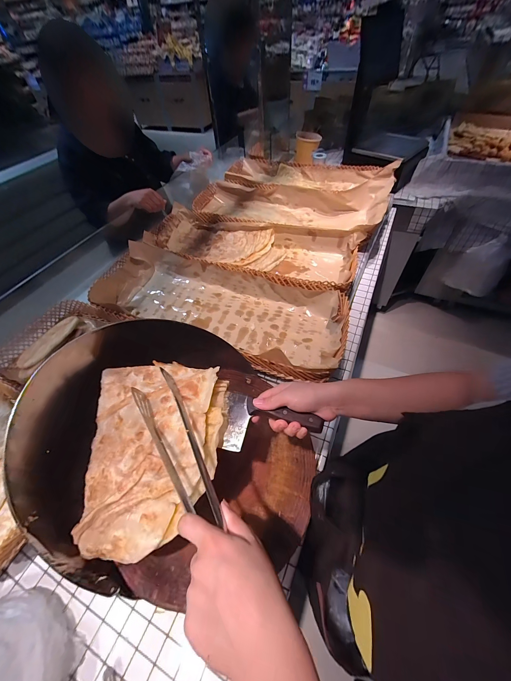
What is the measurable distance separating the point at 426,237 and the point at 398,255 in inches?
6.22

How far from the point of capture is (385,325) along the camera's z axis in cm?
184.0

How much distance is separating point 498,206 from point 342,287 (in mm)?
1133

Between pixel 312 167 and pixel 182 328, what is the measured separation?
1.314 m

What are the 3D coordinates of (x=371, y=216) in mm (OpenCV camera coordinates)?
(470, -503, 1052)

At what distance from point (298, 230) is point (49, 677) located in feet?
4.096

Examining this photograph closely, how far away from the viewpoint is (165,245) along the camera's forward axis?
110.3cm

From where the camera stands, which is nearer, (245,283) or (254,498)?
(254,498)

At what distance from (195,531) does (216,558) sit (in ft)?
0.118

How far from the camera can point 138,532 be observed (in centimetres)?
37.5

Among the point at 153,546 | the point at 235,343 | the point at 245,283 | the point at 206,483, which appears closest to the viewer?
the point at 206,483

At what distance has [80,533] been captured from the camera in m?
0.401

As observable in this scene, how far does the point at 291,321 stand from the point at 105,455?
574 millimetres

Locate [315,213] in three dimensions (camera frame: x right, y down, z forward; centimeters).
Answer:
(27.7, -59.0, 120.2)

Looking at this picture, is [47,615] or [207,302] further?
[207,302]

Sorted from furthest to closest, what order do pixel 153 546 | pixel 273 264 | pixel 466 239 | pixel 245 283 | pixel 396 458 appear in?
pixel 466 239 > pixel 273 264 > pixel 245 283 > pixel 153 546 > pixel 396 458

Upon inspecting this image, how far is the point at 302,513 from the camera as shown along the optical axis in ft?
1.657

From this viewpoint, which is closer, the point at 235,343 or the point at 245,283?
the point at 235,343

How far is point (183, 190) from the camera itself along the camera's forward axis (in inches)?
53.23

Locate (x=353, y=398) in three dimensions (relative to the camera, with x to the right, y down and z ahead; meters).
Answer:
(0.143, 0.084, 0.379)

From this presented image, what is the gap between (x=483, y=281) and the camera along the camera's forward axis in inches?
59.02

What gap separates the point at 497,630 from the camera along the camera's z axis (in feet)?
0.479

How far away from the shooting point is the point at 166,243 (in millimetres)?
1113
